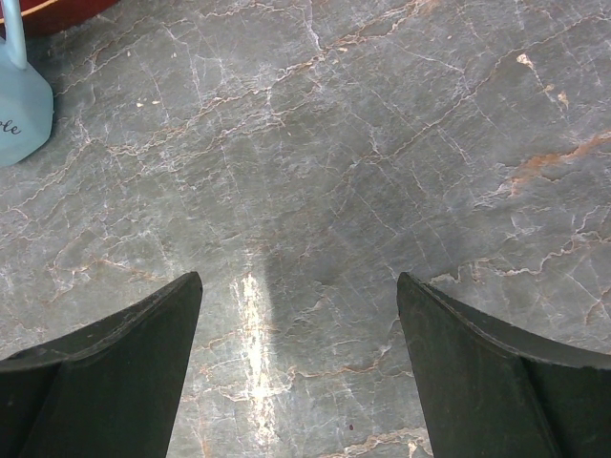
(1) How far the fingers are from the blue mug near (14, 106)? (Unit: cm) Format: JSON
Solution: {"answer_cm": 17.6}
